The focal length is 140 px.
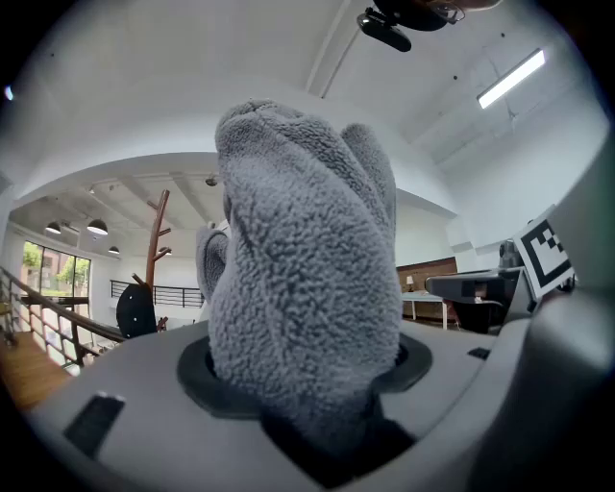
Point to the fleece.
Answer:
[303, 279]

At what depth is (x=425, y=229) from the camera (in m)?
2.879

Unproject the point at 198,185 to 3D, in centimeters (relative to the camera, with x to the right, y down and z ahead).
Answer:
(-282.1, -150.3, 308.1)

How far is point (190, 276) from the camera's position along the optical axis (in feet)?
15.852

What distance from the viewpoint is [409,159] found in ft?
5.622

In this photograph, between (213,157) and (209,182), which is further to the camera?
(209,182)

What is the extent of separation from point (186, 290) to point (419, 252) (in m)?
7.958

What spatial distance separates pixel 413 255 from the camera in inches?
124.35

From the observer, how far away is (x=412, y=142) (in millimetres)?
1924

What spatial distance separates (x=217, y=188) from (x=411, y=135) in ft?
14.529

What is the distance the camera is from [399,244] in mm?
3577

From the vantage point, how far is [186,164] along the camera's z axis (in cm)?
80.1

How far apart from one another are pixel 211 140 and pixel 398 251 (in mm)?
4338

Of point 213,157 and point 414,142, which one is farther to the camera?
point 414,142

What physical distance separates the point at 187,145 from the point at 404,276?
456.7 centimetres

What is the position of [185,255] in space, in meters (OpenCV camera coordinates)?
(-4.834, 0.449, 4.762)

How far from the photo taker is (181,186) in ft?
9.278
